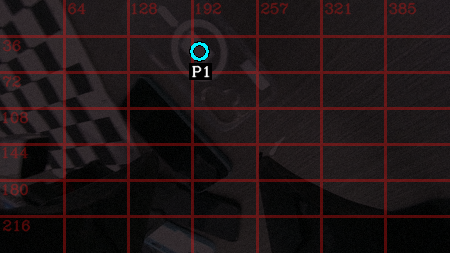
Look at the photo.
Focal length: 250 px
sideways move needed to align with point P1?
left by 0.3 inches
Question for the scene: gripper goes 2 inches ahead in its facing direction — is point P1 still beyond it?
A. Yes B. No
A. Yes
